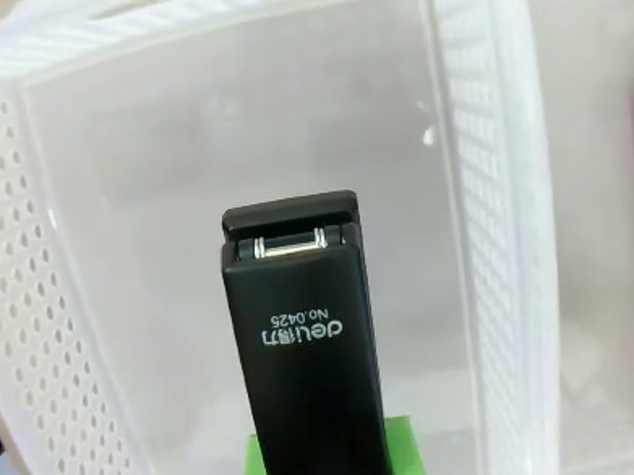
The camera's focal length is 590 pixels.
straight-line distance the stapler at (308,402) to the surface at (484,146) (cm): 13
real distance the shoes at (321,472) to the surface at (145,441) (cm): can't see any shoes
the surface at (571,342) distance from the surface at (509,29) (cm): 17
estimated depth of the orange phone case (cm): not in this picture
